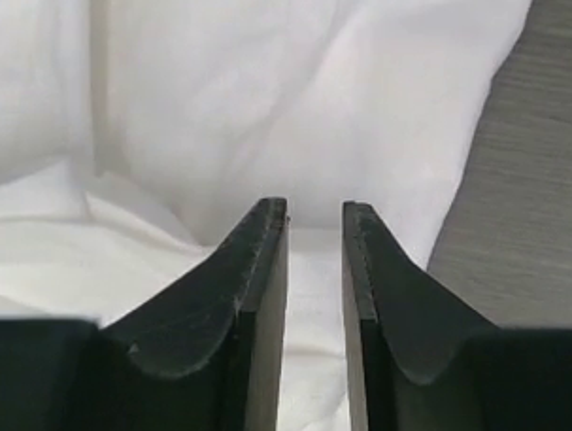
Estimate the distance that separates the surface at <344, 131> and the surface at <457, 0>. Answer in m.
0.060
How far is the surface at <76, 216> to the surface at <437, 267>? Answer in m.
0.132
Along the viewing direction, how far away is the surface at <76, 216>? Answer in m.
0.240
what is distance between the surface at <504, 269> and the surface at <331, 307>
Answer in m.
0.071
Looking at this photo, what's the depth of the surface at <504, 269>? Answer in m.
0.276
